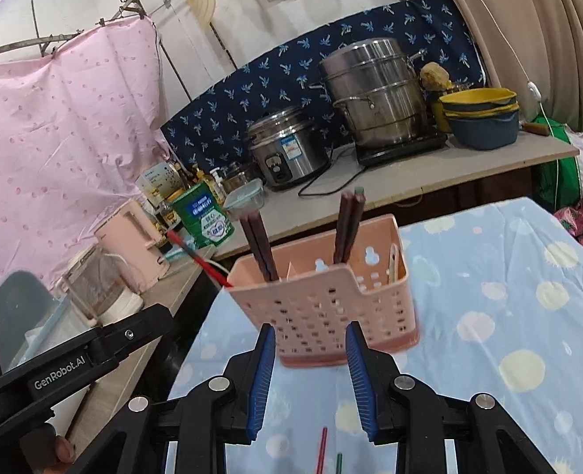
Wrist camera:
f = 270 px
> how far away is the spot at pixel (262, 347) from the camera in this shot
9.7 centimeters
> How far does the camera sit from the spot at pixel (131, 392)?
37.3 centimeters
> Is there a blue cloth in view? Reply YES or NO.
YES
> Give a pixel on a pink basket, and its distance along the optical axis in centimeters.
(330, 309), 25.9 centimeters
